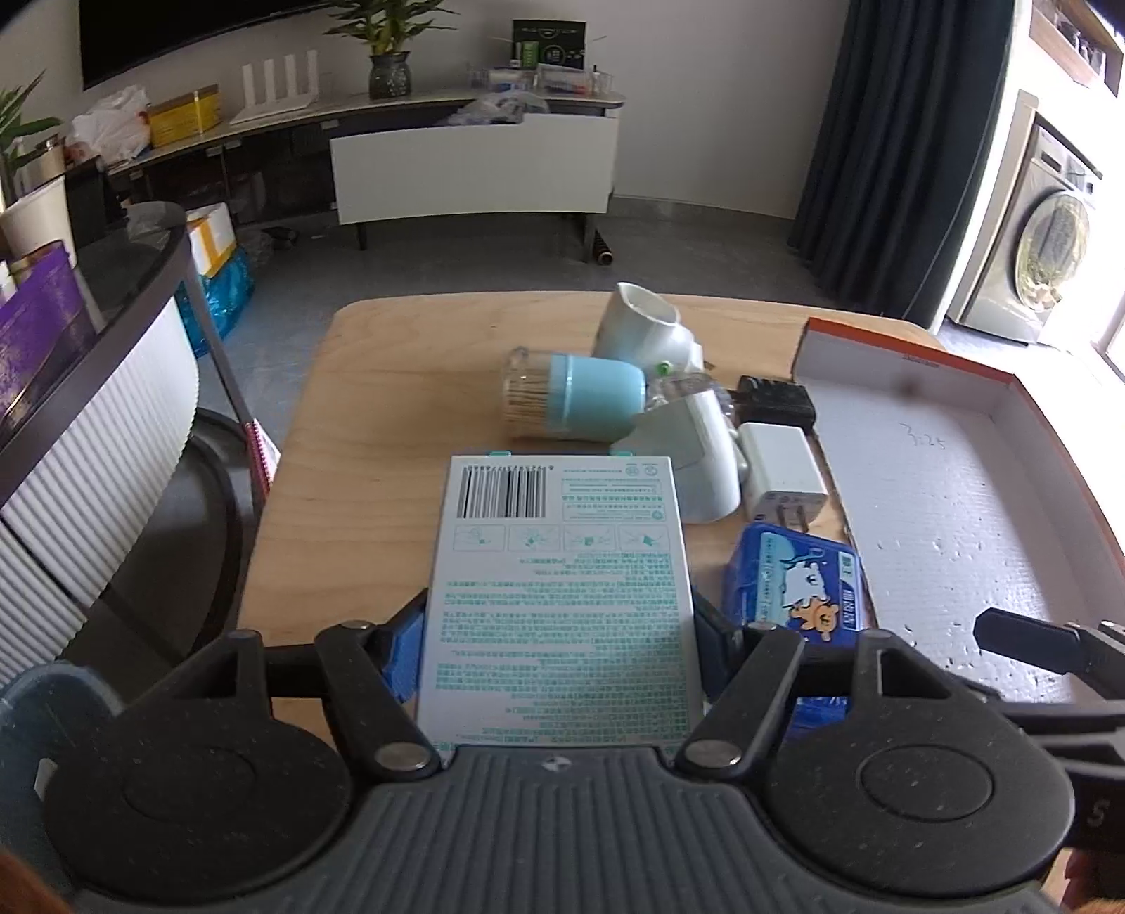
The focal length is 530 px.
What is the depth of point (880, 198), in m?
1.003
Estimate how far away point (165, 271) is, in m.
0.328
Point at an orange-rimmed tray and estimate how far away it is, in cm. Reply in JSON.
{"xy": [915, 356], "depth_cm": 31.8}
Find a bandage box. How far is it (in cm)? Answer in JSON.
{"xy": [563, 584], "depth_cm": 12.7}
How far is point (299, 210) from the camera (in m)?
1.137
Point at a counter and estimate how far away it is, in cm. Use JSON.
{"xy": [373, 451], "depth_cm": 27.4}
